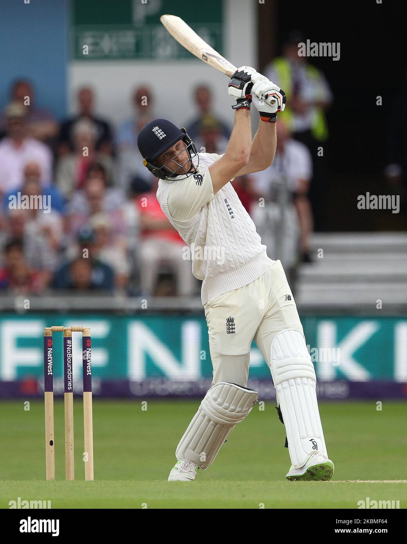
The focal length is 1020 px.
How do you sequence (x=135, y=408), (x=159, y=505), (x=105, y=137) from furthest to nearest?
(x=105, y=137) → (x=135, y=408) → (x=159, y=505)

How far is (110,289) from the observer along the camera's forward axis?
1127cm

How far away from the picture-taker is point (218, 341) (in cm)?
585

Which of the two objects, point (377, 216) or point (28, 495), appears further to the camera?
point (377, 216)

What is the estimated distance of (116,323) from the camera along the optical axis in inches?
432

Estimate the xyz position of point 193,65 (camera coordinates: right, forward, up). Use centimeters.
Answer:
(-14, 1398, 283)

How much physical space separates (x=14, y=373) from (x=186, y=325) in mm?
1928

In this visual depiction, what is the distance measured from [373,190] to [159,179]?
377 inches

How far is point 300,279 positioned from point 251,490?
24.4ft

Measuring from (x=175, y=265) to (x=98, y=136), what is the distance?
2.42m

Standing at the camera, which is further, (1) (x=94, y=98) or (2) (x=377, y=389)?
(1) (x=94, y=98)

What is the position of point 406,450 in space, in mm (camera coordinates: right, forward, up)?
(1605, 8023, -1410)

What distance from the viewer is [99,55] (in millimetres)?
14180

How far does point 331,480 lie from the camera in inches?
255

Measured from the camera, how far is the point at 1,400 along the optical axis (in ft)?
36.5

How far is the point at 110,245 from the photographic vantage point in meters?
11.5

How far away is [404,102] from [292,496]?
9.20 metres

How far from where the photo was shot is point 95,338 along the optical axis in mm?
10953

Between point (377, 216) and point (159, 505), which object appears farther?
point (377, 216)

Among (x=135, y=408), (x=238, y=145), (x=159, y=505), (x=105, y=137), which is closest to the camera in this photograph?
(x=159, y=505)

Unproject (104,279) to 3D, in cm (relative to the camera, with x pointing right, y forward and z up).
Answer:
(-110, 1126, -8)

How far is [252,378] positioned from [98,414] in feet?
5.60

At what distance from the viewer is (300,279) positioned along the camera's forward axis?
12.4 metres
